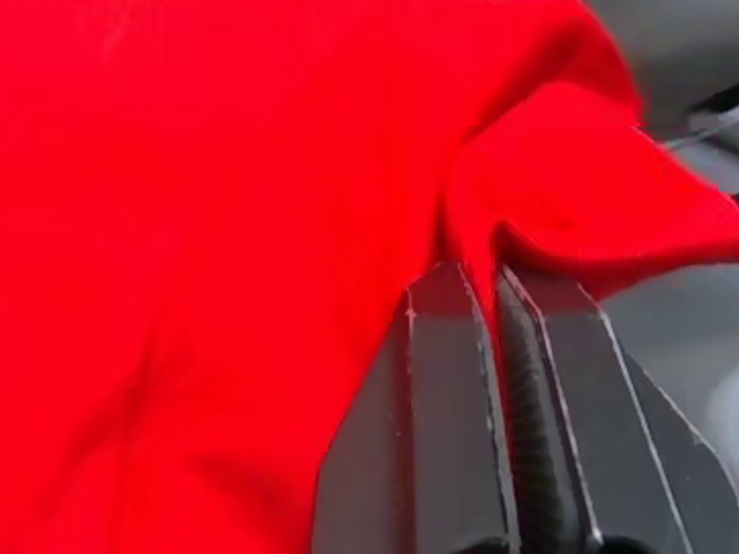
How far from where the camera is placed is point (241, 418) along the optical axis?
0.330ft

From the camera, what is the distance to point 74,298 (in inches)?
4.65

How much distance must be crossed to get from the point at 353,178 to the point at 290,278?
0.055ft

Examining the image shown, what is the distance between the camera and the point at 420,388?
0.071 m

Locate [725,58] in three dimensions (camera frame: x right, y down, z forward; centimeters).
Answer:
(16.2, -9.9, 35.3)

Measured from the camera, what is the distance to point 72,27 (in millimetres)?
143

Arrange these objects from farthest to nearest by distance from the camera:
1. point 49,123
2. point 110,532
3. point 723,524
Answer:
point 49,123 → point 110,532 → point 723,524

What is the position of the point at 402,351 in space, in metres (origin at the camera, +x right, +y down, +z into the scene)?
(0.003, 0.007, 0.077)

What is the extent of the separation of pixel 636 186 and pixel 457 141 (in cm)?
2.4

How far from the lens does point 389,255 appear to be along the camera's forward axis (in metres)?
0.103

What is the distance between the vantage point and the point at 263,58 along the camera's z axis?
5.58 inches

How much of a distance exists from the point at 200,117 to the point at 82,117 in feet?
0.065

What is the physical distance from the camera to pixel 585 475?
0.210 ft

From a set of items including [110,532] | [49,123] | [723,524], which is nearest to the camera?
[723,524]

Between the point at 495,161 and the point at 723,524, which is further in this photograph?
the point at 495,161

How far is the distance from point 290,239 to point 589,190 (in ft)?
0.138

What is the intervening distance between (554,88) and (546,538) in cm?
7.0

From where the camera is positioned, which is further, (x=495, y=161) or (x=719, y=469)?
(x=495, y=161)

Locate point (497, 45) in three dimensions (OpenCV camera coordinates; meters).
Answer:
(0.019, -0.034, 0.114)

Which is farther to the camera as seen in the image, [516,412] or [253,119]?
[253,119]

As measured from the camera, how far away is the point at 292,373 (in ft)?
0.337

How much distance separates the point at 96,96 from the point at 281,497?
0.080 m

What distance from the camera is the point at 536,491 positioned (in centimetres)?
7.0
